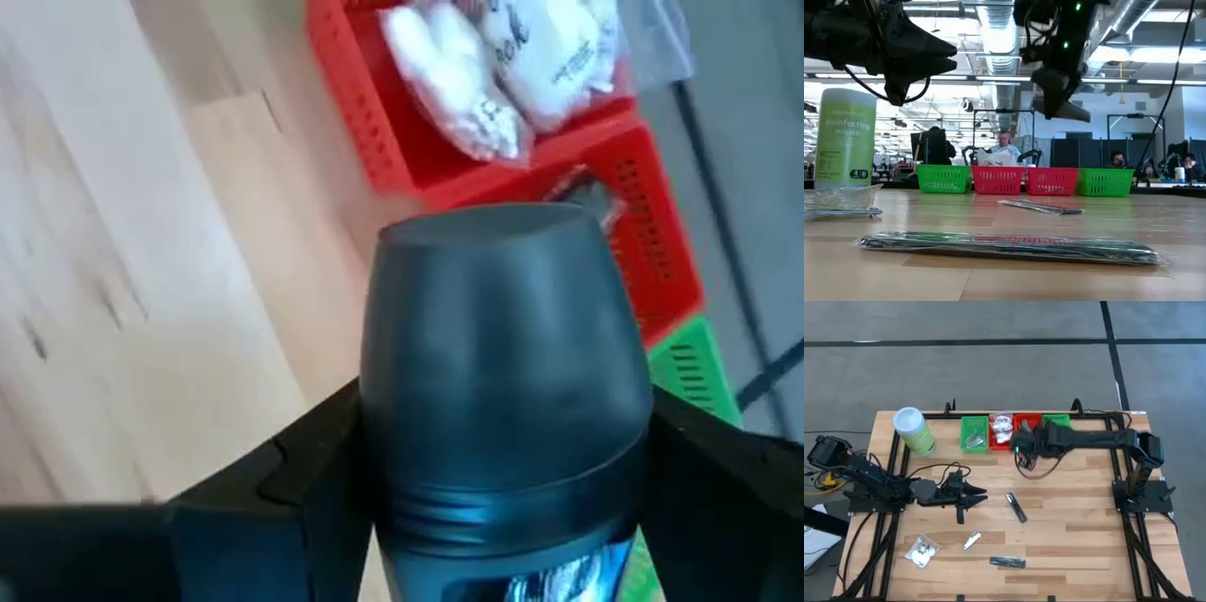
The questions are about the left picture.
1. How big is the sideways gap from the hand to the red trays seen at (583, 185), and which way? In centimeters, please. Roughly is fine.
7 centimeters right
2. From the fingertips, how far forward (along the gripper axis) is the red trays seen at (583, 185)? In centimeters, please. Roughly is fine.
22 centimeters
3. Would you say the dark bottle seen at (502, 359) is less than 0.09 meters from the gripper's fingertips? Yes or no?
yes
